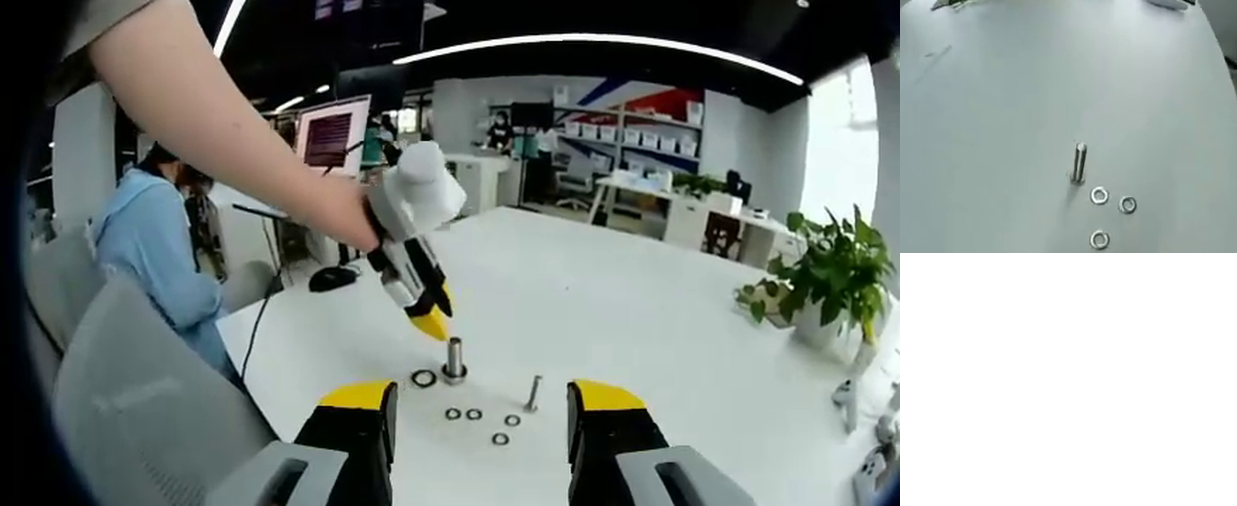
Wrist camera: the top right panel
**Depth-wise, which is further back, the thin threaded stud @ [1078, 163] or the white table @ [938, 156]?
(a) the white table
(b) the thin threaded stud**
a

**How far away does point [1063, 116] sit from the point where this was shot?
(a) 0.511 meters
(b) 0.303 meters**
b

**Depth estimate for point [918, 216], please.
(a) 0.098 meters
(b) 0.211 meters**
b

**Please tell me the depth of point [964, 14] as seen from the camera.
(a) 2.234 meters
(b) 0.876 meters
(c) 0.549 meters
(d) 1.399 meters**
c

